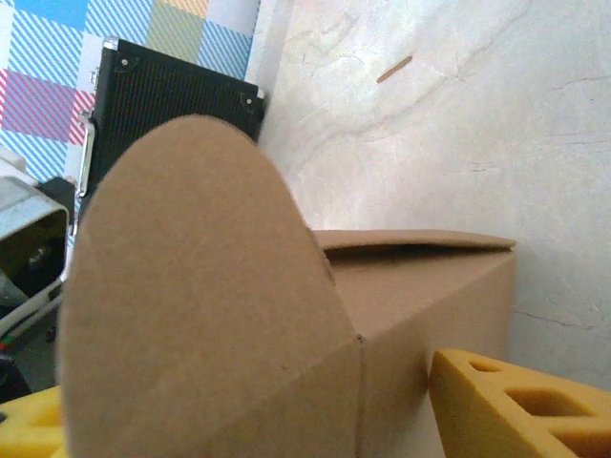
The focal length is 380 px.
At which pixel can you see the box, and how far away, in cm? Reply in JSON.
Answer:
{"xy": [420, 297], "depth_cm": 10.1}

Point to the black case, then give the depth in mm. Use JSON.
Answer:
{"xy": [163, 95], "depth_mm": 468}

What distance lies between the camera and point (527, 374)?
0.07 metres

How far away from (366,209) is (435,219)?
75mm

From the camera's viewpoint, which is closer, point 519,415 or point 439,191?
point 519,415

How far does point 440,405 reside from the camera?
87 millimetres

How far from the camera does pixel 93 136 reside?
1.472 feet

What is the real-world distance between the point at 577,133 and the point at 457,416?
0.566 ft

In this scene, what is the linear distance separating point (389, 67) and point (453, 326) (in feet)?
0.86

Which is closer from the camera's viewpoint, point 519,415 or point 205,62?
point 519,415

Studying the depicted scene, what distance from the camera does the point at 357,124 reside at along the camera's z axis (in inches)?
13.58

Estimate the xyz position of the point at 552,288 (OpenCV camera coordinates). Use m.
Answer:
(0.124, 0.029, 0.184)

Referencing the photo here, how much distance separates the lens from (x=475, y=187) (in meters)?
0.23

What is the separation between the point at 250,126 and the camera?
0.54 metres

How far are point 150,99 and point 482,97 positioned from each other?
1.267 feet

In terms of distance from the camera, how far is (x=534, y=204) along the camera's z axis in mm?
197

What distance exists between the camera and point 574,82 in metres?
0.19

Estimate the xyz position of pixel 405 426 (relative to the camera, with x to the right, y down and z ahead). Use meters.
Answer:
(0.026, 0.049, 0.092)

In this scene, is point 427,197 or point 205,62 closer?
point 427,197
